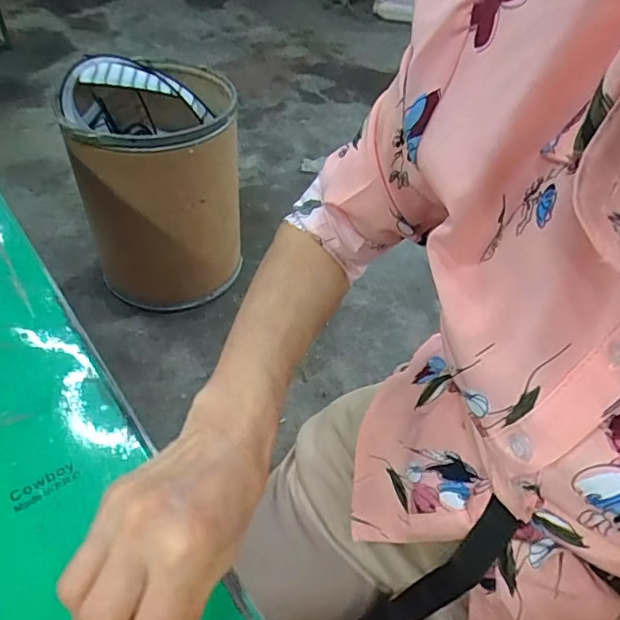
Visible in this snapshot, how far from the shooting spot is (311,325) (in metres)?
0.332

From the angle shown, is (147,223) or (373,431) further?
(147,223)

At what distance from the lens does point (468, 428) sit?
38.5 centimetres

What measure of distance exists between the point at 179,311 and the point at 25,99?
1.679 meters

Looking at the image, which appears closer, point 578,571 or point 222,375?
point 222,375

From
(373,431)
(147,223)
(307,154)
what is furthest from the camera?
(307,154)

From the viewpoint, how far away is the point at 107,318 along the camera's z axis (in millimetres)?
1346

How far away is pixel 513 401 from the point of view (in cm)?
22.2

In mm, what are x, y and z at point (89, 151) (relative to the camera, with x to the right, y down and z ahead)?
(-427, -307, 1010)

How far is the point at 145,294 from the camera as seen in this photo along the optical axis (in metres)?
1.358

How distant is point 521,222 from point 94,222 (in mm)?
1174

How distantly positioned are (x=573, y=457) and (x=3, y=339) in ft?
1.378

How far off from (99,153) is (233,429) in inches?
35.44

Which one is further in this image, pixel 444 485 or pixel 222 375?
pixel 444 485

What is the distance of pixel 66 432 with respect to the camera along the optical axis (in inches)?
14.89

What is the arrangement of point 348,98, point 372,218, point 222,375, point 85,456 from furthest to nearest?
point 348,98 > point 85,456 > point 372,218 > point 222,375

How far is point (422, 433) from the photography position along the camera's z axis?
41.0 centimetres

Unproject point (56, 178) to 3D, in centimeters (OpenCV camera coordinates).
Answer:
(-86.7, -45.0, 178.5)

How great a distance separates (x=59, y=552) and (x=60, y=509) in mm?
26

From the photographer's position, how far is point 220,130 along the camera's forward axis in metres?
1.110

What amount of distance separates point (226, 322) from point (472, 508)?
1.074m

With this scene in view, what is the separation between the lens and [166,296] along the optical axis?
137.3 centimetres

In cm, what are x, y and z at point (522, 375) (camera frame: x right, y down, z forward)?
(8.9, 2.7, 21.8)
